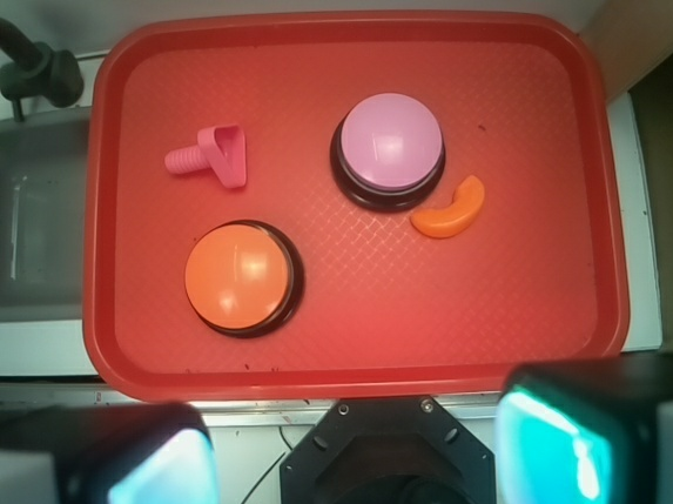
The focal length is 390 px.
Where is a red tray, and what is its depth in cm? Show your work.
Location: (405, 311)
Opposite edges: (87, 212), (617, 196)
Span in the image = sqrt((617 - 87)^2 + (212 - 196)^2) = 530 px
Actual span: about 41.4 cm
Depth = focal length * actual span / span in the image = 390 * 41.4 / 530 = 30.5 cm
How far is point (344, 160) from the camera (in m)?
0.278
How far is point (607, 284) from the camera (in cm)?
29.2
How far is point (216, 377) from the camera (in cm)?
28.7
